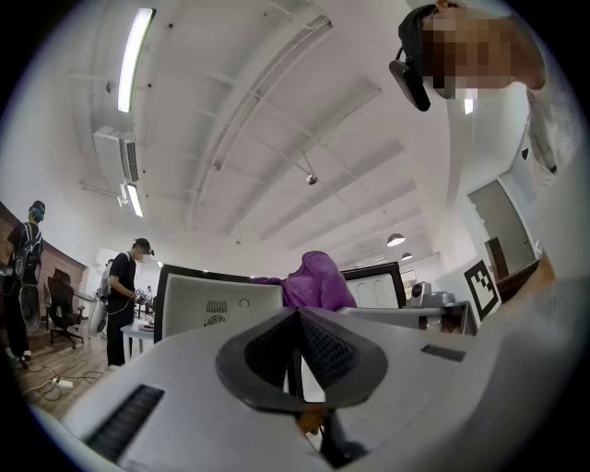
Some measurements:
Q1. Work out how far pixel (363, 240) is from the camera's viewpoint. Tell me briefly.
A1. Around 4.67 meters.

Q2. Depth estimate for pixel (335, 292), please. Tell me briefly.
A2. 0.12 meters from the camera.

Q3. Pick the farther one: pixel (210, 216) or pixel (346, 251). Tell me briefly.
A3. Pixel (346, 251) is farther.

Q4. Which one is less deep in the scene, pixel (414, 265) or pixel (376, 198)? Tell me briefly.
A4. Looks like pixel (376, 198).

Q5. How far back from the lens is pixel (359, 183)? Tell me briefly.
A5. Roughly 3.14 meters.

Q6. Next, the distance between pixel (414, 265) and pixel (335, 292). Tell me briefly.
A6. Estimated: 7.27 meters.

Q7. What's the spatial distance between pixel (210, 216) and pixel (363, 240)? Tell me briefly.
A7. ~5.12 meters

